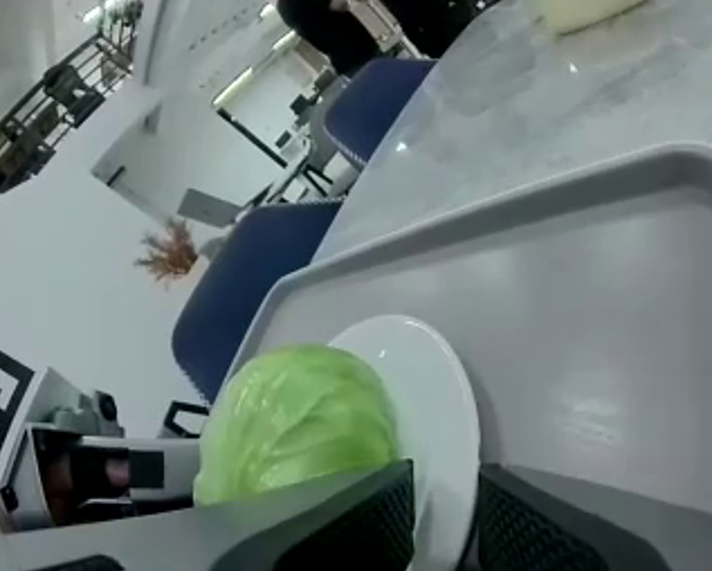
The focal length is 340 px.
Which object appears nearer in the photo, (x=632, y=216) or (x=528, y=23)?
(x=632, y=216)

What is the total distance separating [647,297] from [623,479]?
0.063 m

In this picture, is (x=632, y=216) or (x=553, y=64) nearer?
(x=632, y=216)

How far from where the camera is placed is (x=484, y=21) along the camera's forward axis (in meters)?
0.626

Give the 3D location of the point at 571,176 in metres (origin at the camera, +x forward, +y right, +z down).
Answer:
(0.125, 0.091, -0.050)

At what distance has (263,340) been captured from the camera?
1.172 ft

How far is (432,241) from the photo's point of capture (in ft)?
0.662

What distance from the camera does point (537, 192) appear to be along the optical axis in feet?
0.455

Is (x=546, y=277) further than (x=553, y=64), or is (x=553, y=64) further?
(x=553, y=64)

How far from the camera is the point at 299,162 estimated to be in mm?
1206

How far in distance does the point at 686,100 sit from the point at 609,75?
86 mm

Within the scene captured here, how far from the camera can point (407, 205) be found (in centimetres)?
31.3

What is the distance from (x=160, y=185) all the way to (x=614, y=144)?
5054mm

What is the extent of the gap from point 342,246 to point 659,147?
31.9cm

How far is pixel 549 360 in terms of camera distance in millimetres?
111

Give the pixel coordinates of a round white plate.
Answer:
[439,392]

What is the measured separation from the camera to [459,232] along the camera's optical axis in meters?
0.184

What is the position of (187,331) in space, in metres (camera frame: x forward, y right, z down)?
(0.486, -0.243, 0.063)
